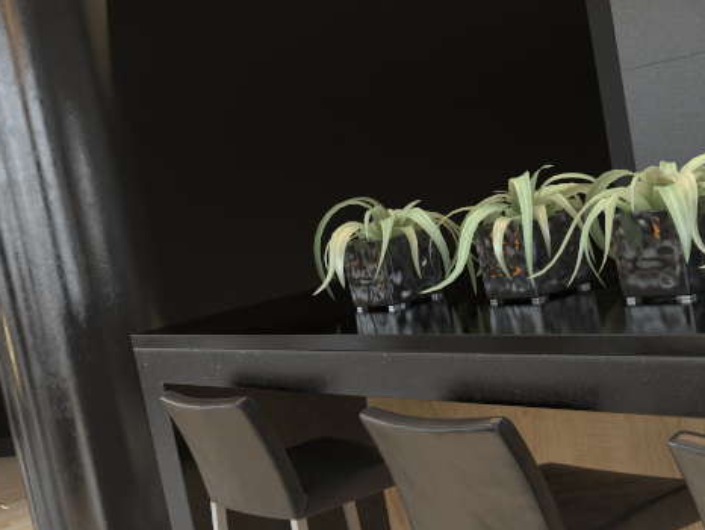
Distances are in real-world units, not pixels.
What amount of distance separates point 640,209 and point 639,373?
0.40 meters

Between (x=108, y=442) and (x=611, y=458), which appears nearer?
(x=611, y=458)

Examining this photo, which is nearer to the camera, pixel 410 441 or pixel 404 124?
pixel 410 441

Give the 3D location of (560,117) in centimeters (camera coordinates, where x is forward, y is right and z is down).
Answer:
(1075, 161, -114)

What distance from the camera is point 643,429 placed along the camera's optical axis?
9.08 feet

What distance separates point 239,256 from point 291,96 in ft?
3.89

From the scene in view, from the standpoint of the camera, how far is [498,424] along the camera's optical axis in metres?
2.05

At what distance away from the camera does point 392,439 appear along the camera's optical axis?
2.27 m

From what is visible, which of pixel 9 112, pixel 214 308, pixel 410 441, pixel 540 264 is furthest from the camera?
pixel 214 308

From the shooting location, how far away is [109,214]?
4366 millimetres

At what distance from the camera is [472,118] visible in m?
10.2

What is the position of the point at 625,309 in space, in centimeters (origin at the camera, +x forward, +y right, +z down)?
(218, 44, 7)

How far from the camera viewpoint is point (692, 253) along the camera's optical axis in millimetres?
2164

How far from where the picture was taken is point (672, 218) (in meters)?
2.15

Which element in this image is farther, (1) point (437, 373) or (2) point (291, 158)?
(2) point (291, 158)

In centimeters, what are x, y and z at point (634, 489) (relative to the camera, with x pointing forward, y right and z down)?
(232, 48, 39)

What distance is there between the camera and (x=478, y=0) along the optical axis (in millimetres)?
10321

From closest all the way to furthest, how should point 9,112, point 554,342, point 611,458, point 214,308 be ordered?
point 554,342 → point 611,458 → point 9,112 → point 214,308

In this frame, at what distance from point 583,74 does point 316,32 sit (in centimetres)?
251

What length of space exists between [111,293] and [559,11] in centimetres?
718

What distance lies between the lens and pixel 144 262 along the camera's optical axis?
4519 millimetres

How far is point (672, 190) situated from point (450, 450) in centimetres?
53

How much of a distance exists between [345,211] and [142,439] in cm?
532
